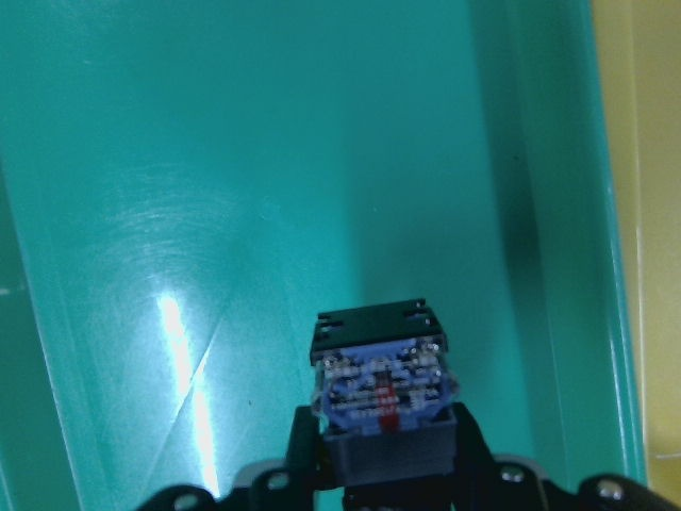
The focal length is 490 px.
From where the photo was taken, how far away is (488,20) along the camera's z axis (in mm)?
192

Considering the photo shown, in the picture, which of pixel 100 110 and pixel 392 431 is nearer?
pixel 392 431

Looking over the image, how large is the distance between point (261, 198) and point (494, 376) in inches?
4.77

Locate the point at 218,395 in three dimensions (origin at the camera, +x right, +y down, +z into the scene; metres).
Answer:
(-0.052, 0.058, 0.206)

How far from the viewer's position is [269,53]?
0.193 m

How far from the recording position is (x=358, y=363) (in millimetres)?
135

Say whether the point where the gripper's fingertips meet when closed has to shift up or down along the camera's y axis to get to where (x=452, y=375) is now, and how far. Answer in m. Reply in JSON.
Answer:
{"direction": "up", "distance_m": 0.025}

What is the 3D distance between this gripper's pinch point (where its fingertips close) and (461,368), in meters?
0.061

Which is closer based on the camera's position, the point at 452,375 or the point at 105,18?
the point at 452,375

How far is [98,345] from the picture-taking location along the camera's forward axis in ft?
0.668

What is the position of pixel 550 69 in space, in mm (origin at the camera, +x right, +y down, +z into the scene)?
(78, -69, 185)

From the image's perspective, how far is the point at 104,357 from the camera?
0.670ft

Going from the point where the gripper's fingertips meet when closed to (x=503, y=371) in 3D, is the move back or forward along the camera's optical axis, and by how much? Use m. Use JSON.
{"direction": "forward", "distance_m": 0.047}

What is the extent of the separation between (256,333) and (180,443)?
0.057 m

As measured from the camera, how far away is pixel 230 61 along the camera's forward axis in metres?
0.193

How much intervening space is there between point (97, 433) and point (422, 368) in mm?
151

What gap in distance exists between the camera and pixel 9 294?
196 mm

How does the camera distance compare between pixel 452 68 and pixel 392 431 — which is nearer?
pixel 392 431

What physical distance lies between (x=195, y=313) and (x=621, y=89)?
0.636 ft

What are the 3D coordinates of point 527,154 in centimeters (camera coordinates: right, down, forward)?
(7.4, -4.0, 19.8)

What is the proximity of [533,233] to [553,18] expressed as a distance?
0.080 metres

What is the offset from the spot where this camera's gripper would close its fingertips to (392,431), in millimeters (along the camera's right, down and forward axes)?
(1, -12, -31)

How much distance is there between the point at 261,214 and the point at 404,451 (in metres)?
0.109

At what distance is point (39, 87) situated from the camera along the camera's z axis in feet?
0.633

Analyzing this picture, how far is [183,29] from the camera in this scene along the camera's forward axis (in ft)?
0.628
